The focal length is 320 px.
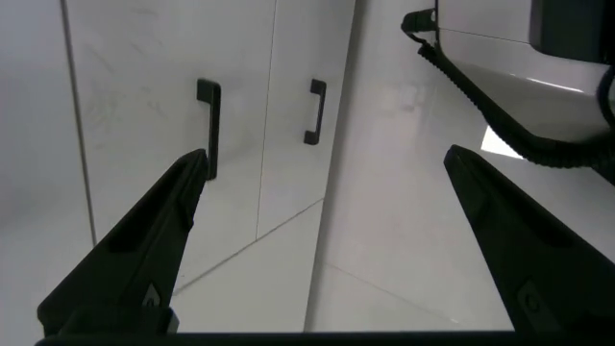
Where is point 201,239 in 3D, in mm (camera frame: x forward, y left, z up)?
(342, 115, -65)

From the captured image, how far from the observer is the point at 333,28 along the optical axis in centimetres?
43.5

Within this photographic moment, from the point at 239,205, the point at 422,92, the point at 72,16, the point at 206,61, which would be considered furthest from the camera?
the point at 422,92

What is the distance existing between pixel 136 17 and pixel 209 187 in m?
0.166

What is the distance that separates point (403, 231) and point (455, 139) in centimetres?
21.8

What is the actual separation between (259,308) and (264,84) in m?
0.333

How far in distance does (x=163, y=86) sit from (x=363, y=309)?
27.49 inches

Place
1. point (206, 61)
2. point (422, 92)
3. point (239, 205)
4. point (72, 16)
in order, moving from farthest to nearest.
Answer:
point (422, 92)
point (239, 205)
point (206, 61)
point (72, 16)

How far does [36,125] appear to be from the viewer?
0.197 meters

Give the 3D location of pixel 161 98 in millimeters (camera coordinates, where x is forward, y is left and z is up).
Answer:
(259, 120, 68)

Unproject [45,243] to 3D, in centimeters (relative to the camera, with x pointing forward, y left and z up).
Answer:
(22.1, 18.5, -4.5)

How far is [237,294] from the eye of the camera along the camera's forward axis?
427 millimetres

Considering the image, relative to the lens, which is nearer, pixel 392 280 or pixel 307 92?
pixel 307 92

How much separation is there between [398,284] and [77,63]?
0.694 meters

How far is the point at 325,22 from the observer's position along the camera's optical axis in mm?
414

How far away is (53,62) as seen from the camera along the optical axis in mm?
194

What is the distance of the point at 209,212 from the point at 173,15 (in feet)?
0.626

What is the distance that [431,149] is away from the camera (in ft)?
1.997

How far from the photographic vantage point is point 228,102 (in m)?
0.318

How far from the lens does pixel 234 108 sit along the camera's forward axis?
32.7cm

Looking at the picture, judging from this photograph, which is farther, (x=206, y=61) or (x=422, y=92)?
(x=422, y=92)

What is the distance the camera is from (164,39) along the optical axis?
24.7 centimetres

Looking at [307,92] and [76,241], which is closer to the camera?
[76,241]
